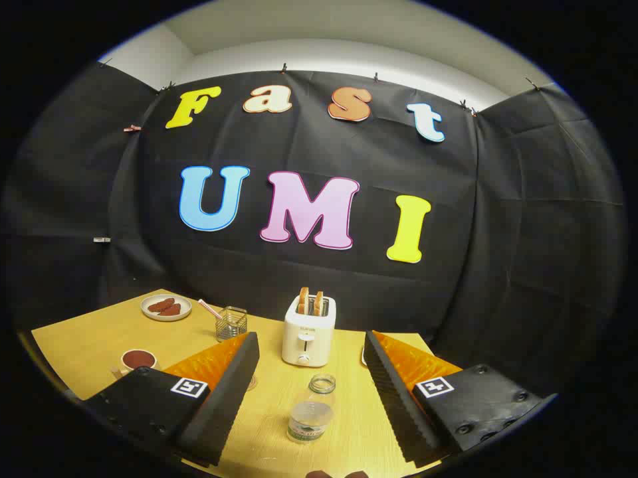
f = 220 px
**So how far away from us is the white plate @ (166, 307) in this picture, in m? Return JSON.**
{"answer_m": 0.602}

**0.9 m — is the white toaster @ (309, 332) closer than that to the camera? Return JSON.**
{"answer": true}

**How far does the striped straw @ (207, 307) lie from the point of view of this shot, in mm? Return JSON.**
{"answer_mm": 480}

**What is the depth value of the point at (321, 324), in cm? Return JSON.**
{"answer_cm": 45.4}

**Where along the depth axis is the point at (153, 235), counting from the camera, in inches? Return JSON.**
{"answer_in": 32.7}

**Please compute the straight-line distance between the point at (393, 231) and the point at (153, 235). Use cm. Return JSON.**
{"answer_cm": 107.5}

